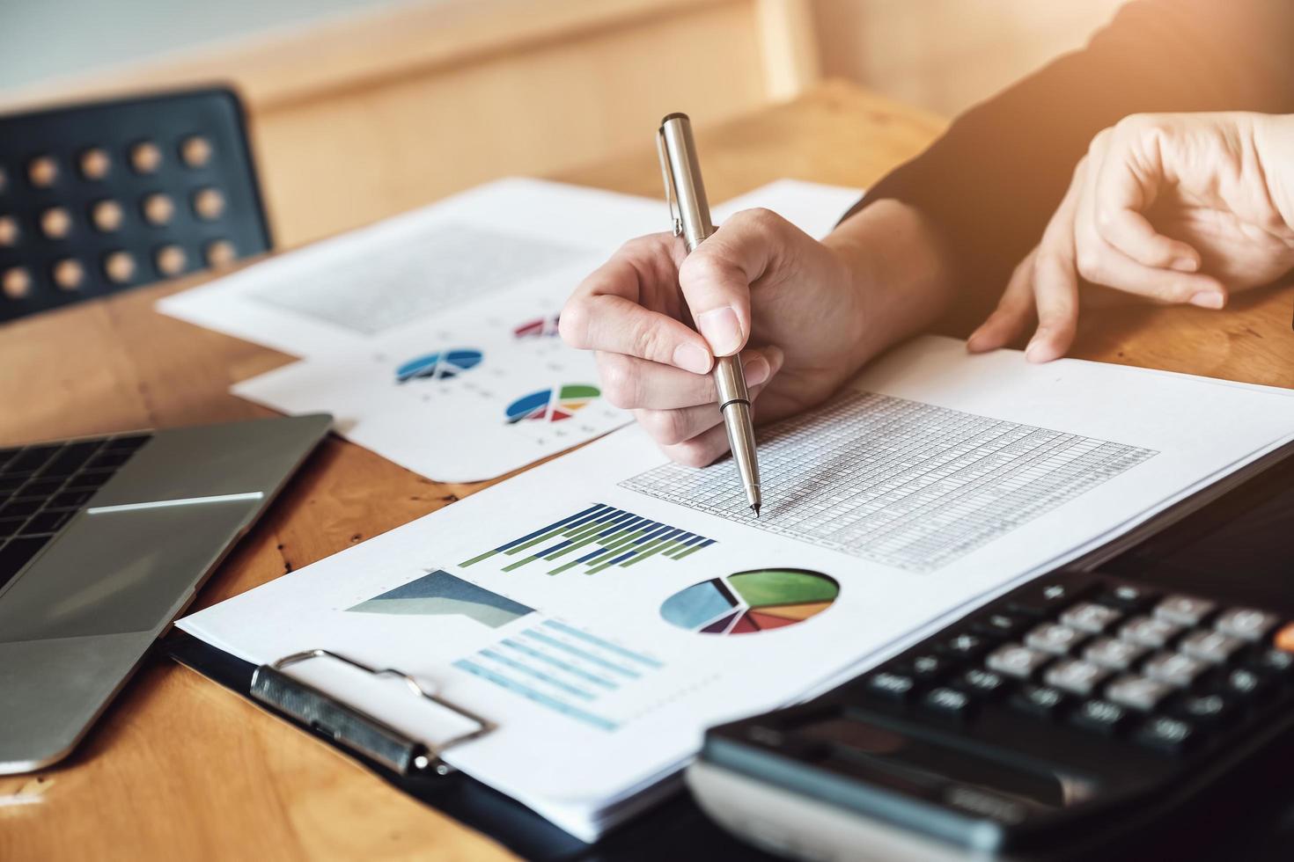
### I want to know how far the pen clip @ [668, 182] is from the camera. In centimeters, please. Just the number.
65

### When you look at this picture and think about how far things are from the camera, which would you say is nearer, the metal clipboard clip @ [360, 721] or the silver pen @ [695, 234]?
metal clipboard clip

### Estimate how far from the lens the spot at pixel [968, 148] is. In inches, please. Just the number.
30

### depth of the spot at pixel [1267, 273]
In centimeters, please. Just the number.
68

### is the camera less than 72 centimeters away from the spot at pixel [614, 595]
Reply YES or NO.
YES

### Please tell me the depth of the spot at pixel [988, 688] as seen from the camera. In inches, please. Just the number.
19

